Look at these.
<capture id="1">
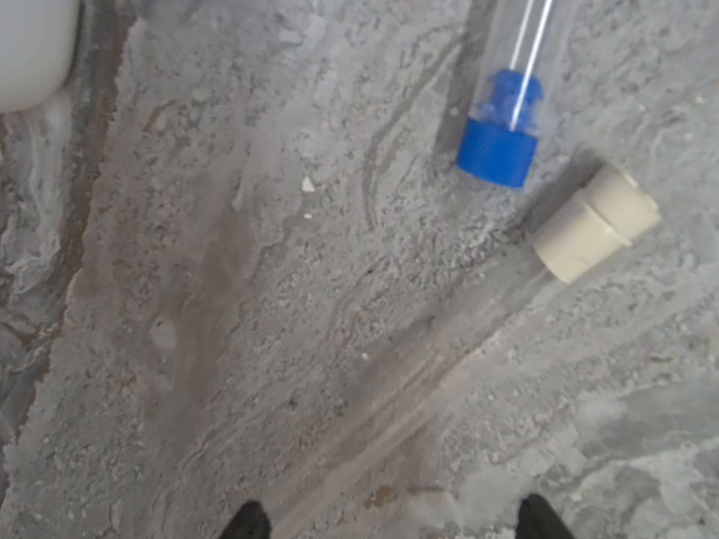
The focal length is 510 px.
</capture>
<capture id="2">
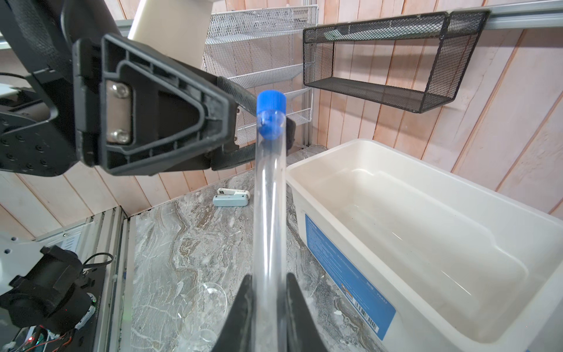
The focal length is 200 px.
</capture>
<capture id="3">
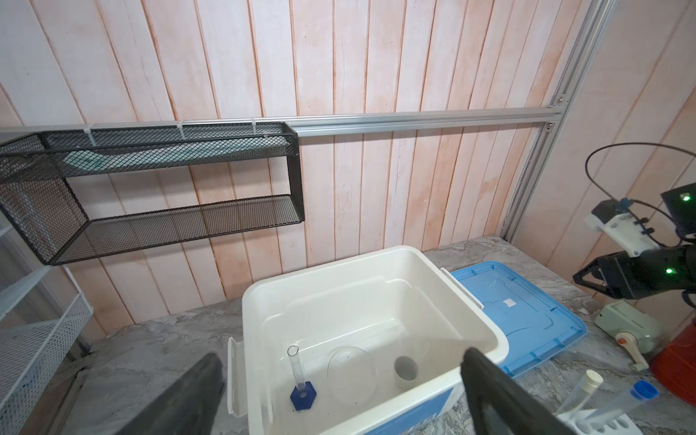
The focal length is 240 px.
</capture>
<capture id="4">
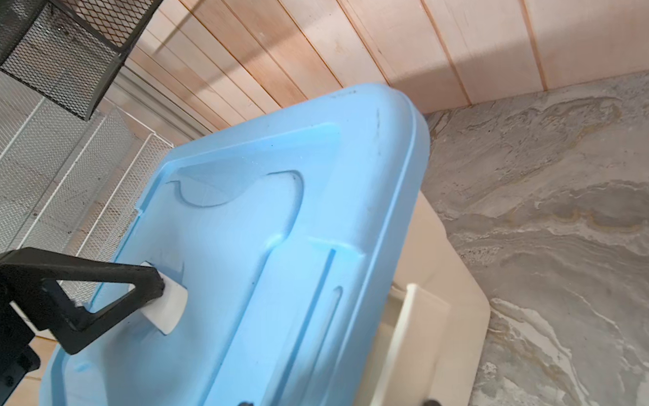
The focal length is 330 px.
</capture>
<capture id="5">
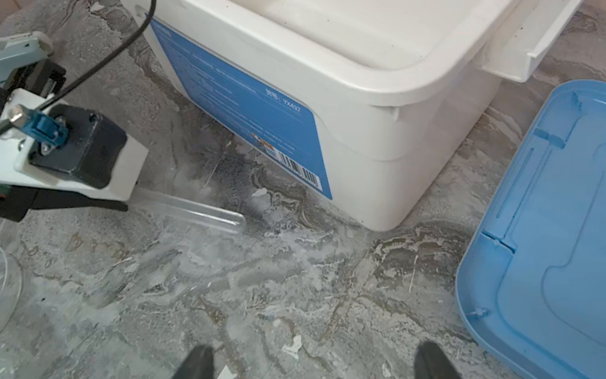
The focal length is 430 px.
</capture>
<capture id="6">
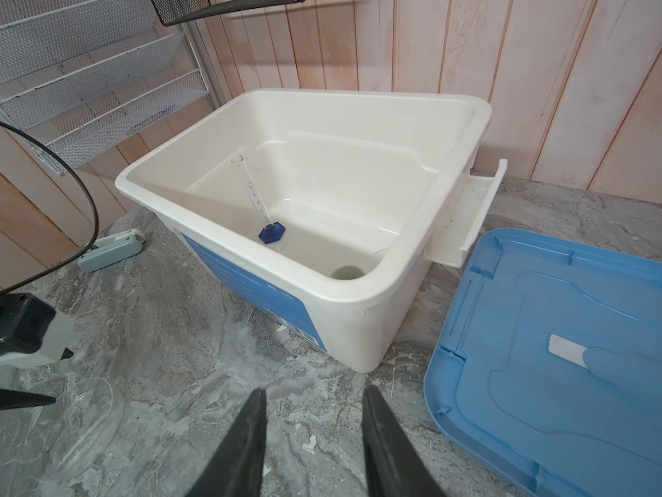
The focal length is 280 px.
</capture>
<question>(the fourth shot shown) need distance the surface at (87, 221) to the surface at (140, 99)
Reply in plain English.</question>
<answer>Estimated: 0.235 metres.</answer>
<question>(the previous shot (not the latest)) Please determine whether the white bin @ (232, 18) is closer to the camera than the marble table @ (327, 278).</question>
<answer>yes</answer>
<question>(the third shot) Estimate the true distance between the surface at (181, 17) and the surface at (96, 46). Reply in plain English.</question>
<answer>Around 0.121 metres, point to point.</answer>
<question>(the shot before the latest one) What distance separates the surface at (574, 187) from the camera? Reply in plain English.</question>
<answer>Close to 0.322 metres.</answer>
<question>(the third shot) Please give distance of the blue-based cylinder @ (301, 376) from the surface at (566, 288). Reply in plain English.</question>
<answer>Close to 0.711 metres.</answer>
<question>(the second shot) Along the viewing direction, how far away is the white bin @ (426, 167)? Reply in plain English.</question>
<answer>Approximately 0.353 metres.</answer>
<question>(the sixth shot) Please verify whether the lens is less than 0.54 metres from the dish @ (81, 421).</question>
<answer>yes</answer>
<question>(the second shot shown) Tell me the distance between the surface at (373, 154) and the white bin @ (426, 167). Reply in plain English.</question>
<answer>About 0.105 metres, straight-line.</answer>
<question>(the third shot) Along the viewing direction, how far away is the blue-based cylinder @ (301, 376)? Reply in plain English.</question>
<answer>Its depth is about 0.388 metres.</answer>
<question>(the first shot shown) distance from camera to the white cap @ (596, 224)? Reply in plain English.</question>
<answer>It's about 0.103 metres away.</answer>
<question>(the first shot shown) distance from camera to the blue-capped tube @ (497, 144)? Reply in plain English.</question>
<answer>About 0.099 metres.</answer>
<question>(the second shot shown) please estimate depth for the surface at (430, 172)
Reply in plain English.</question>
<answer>It's 0.350 metres away.</answer>
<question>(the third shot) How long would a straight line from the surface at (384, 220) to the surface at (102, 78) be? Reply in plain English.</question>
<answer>Roughly 0.589 metres.</answer>
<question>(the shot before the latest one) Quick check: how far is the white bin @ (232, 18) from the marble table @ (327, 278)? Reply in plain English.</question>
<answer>Straight line: 0.185 metres.</answer>
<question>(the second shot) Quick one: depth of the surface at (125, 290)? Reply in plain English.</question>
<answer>The depth is 0.414 metres.</answer>
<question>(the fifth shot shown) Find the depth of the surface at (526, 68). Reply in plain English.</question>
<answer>0.196 metres.</answer>
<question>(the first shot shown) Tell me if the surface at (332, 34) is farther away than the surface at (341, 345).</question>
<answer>no</answer>
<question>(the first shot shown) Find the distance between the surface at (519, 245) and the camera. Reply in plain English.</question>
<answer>Around 0.117 metres.</answer>
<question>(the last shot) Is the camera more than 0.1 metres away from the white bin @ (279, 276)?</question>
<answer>yes</answer>
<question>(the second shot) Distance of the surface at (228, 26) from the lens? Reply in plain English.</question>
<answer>Its depth is about 0.477 metres.</answer>
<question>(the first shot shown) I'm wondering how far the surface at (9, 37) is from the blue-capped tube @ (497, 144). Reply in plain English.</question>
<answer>Looks like 0.112 metres.</answer>
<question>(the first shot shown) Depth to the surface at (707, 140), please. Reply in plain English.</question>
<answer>Approximately 0.097 metres.</answer>
